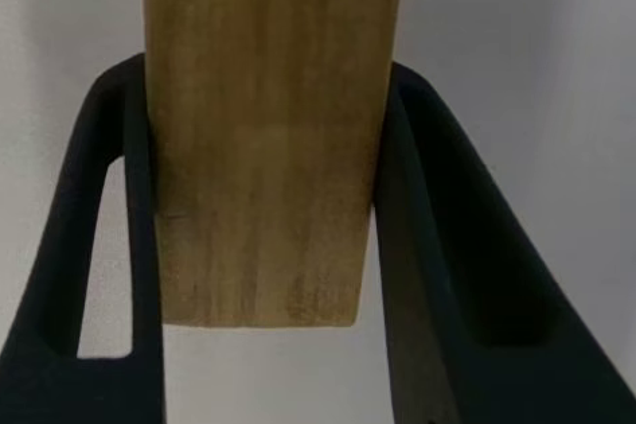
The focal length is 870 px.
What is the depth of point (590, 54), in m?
0.14
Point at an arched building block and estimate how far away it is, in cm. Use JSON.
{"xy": [272, 84], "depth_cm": 10.2}
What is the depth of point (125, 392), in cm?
7.4
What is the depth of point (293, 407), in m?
0.18
